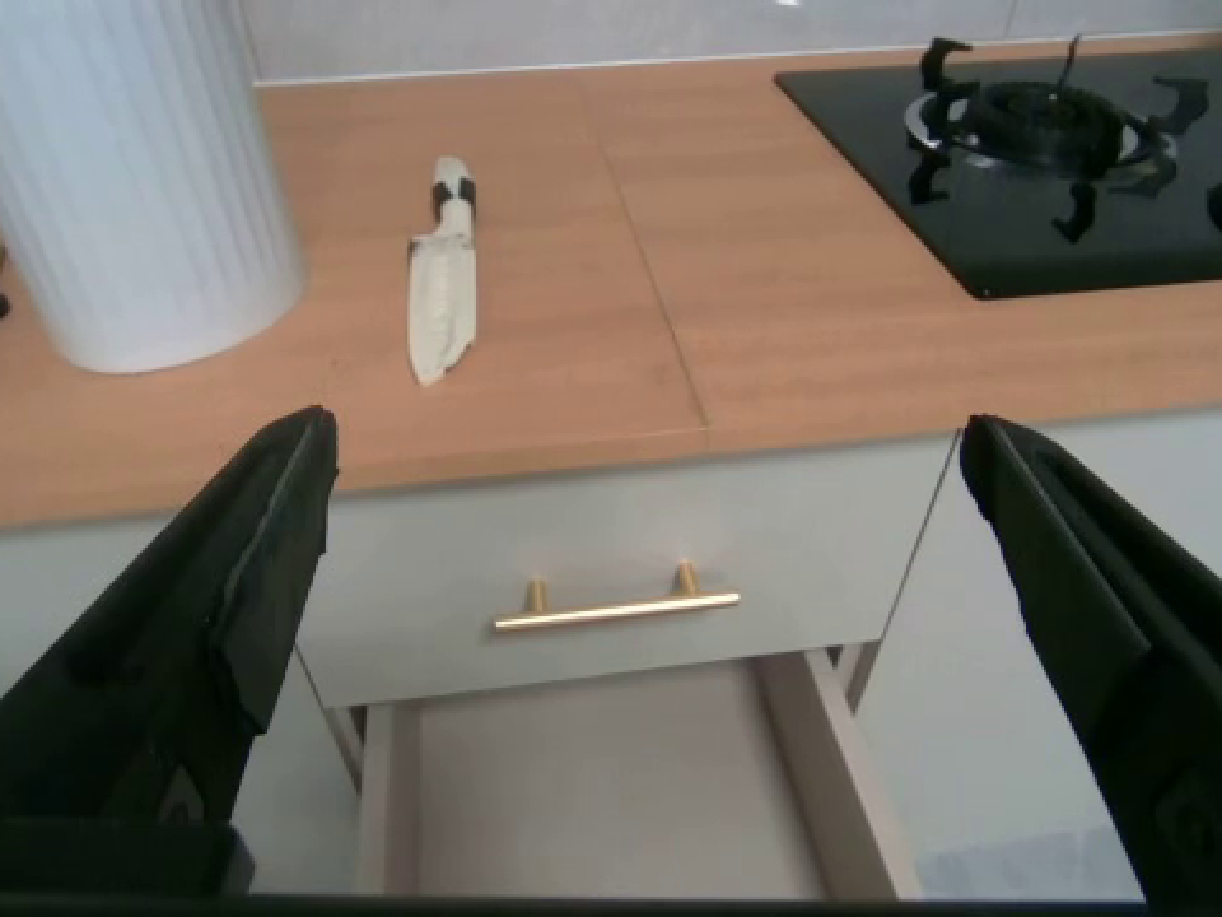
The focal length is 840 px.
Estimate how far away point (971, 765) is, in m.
0.638
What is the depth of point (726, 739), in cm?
60.3
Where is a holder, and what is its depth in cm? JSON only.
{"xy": [103, 179], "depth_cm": 34.5}
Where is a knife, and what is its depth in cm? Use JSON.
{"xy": [444, 268], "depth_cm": 44.4}
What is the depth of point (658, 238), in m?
0.483
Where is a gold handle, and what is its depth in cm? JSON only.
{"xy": [612, 604], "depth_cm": 44.4}
